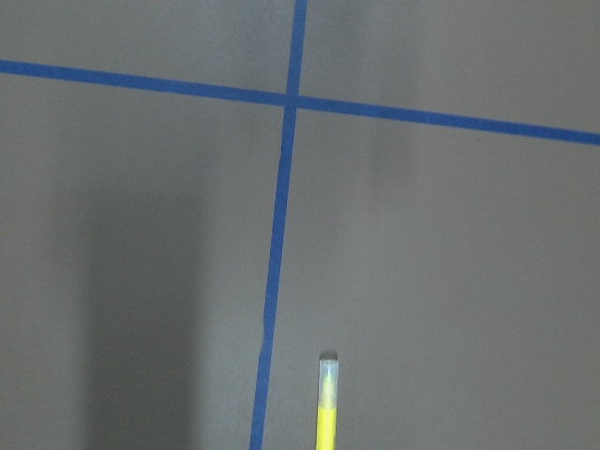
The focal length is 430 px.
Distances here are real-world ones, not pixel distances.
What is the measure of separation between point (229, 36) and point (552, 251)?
326 millimetres

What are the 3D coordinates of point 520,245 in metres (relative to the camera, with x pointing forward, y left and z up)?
(0.369, -0.189, -0.019)

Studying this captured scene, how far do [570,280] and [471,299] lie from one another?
0.298 ft

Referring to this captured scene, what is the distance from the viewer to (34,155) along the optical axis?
1.108ft

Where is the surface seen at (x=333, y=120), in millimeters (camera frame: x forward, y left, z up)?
(355, -27, 85)

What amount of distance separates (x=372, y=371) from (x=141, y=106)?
28.7 cm

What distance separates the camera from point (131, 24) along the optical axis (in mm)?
341

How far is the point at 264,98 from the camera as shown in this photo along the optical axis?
35.0cm

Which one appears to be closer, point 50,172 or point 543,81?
point 50,172

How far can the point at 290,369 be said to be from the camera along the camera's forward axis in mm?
357

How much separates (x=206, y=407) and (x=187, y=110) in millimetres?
241

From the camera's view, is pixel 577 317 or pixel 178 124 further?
pixel 577 317

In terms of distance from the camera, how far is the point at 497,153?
14.40 inches

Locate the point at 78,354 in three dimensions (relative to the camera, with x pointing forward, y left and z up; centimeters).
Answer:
(34.4, 17.7, -10.5)

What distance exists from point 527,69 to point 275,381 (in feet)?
1.10

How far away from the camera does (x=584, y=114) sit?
0.37 metres

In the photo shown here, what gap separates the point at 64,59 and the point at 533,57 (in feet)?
1.26

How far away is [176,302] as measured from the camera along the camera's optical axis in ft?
1.14

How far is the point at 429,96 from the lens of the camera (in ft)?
1.18

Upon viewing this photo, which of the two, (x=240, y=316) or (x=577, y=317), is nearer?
(x=240, y=316)

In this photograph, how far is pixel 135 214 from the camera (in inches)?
13.57
